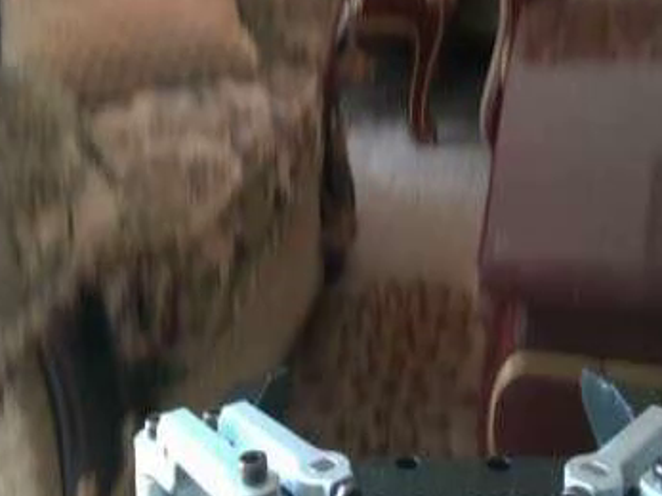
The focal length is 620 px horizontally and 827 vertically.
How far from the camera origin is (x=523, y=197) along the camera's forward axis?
0.592 metres

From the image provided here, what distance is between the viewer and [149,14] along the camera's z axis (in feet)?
3.554

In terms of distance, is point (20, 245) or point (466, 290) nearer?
point (20, 245)

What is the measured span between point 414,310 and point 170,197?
26.00 inches

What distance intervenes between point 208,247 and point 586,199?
0.466 meters

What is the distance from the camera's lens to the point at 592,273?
1.657 ft

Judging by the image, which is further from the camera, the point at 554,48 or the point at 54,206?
the point at 554,48

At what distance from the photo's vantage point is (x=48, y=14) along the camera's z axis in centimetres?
108.8

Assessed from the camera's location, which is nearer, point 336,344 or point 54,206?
point 54,206

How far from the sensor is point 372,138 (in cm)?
194.7

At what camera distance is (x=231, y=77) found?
3.566 ft

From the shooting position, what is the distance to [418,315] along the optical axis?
1332 mm

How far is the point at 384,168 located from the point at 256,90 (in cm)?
77.8

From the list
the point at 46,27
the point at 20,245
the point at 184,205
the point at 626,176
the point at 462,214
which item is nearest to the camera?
the point at 20,245

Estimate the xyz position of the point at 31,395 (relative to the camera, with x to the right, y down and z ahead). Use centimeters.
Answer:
(-29.1, 10.7, 66.1)

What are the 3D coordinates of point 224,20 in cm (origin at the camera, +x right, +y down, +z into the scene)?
(-18.6, -30.4, 110.6)

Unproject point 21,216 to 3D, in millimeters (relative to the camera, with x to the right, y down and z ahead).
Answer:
(-229, -19, 495)

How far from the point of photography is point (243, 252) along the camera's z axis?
0.880 metres

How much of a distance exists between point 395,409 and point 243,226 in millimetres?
448

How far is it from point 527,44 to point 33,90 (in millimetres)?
686

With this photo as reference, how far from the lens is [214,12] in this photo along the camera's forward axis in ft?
3.617

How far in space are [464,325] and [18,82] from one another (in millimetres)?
942

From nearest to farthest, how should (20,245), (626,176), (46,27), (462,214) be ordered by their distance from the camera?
(20,245), (626,176), (46,27), (462,214)
